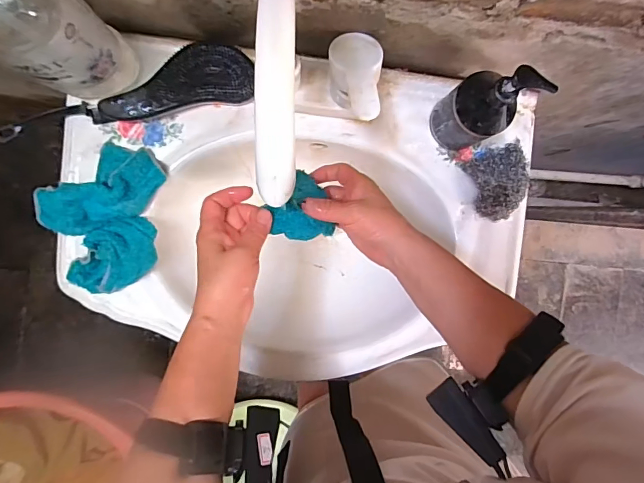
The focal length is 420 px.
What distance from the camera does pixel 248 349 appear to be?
560mm

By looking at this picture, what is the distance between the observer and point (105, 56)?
1.503 ft

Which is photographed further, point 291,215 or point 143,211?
point 143,211

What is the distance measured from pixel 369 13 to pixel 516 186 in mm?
263

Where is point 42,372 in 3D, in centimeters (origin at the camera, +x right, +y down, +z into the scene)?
(-78.6, 37.0, 127.7)

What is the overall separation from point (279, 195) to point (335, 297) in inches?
15.28

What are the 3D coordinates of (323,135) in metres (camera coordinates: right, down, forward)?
(0.004, -0.135, 0.536)

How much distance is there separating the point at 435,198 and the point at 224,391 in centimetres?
35.8

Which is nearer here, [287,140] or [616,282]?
[287,140]

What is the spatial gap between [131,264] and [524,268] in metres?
1.173

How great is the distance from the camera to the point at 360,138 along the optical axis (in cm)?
55.0

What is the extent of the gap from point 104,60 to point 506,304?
468 millimetres

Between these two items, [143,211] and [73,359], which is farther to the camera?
[73,359]

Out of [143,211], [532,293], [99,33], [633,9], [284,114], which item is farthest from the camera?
[532,293]

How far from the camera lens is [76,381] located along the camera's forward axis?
1.294m

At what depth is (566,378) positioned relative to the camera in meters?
0.296

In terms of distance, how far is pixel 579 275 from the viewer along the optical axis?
133.6cm

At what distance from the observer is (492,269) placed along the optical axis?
567mm

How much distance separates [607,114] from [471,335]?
501mm

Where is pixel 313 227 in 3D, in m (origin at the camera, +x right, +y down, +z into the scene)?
(-0.007, -0.015, 0.437)

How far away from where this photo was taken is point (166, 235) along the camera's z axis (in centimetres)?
55.9

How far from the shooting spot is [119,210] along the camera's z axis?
51.9 cm

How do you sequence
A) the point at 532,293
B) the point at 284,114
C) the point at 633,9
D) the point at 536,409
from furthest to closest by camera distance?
the point at 532,293 > the point at 633,9 > the point at 536,409 > the point at 284,114
